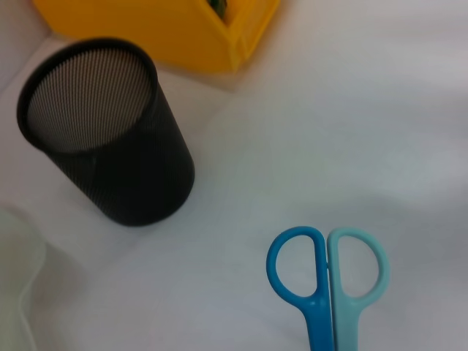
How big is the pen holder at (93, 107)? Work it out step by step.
True span ≈ 12.4 cm
Edges: (47, 60), (188, 194)
Span in pixels = √((188 - 47)² + (194 - 60)²) = 195 px
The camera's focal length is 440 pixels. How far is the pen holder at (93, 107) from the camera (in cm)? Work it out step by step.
Distance = focal length · true span / span in pixels = 440 · 12.4 / 195 = 28.0 cm
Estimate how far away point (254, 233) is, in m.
0.302
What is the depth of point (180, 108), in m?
0.362
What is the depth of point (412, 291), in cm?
26.9
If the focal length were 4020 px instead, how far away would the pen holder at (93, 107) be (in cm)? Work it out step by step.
Distance = focal length · true span / span in pixels = 4020 · 12.4 / 195 = 255.6 cm
